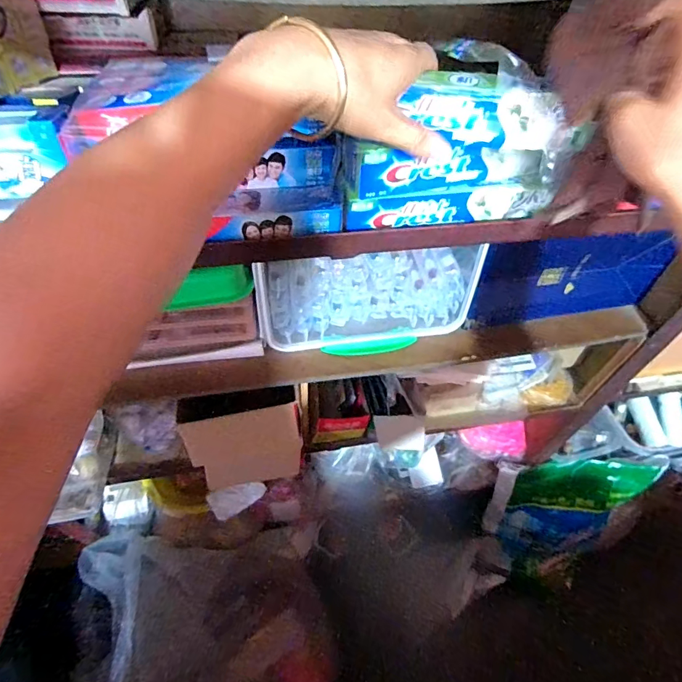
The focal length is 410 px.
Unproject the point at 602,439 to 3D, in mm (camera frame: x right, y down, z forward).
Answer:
(660, 249, 1031)

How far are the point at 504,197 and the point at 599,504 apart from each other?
1.003 m

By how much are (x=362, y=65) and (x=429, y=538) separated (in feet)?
3.996

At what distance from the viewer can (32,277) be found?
167 mm

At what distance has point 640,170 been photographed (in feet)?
0.770

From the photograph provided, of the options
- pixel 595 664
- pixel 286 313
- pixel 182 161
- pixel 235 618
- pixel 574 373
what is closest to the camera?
pixel 182 161

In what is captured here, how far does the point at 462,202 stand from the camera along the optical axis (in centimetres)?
35.7

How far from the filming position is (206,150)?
19.1cm

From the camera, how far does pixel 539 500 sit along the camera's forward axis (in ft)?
3.425

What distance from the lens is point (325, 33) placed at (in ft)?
0.728

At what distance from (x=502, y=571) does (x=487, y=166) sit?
1.193 meters

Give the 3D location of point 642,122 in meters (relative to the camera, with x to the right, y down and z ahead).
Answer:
(0.172, -0.125, 0.231)

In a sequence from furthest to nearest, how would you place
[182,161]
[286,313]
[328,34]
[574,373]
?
[574,373], [286,313], [328,34], [182,161]

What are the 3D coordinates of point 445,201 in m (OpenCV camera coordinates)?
(0.090, -0.120, 0.352)

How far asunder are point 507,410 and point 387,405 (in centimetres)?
26.9

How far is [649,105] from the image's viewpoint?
0.229 meters

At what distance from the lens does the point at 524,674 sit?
1.025 m

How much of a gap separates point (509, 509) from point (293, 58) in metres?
1.144

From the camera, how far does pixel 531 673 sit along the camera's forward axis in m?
1.024

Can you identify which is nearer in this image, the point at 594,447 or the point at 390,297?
the point at 390,297

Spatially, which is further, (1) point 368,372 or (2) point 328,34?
(1) point 368,372

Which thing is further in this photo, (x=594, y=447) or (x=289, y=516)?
(x=594, y=447)

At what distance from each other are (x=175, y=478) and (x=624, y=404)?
3.488 feet
